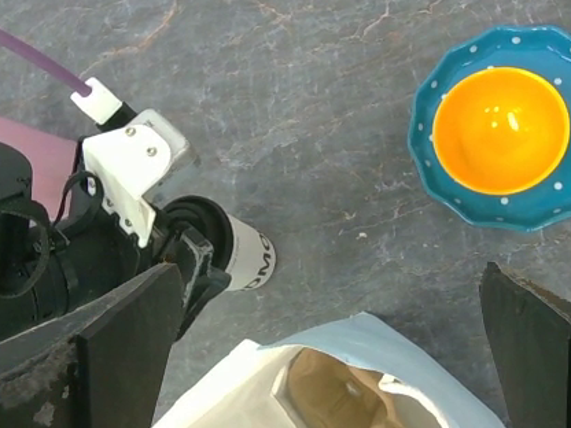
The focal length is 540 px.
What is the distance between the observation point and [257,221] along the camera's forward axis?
59.4 cm

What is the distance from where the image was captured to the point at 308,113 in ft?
1.933

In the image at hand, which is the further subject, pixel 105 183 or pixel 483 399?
pixel 483 399

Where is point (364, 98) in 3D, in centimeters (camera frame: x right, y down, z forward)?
(8.5, -12.4, 56.5)

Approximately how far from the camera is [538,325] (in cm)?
10.5

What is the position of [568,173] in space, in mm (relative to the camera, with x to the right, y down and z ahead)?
(256, -36, 460)

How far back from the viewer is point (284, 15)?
2.040 feet

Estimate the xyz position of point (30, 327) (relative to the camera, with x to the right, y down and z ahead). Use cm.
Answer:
(-13.9, 6.2, 30.8)

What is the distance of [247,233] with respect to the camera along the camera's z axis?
1.676ft

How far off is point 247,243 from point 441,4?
0.320 meters

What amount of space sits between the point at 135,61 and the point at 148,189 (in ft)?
1.455

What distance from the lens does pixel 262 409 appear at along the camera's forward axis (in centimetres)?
47.3

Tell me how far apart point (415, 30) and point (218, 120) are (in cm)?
24.4

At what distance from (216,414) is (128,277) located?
12.2cm

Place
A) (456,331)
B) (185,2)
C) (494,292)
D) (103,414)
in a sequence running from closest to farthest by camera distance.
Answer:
(103,414) → (494,292) → (456,331) → (185,2)

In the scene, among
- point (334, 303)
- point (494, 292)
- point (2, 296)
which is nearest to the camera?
point (494, 292)

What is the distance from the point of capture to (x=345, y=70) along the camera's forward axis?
579 mm

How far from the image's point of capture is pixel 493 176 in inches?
17.61

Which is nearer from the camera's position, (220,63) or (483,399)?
(483,399)

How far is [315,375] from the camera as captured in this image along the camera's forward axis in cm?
50.4

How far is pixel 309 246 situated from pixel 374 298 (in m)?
0.088

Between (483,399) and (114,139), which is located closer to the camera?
(114,139)

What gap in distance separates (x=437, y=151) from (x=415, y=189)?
0.078 m
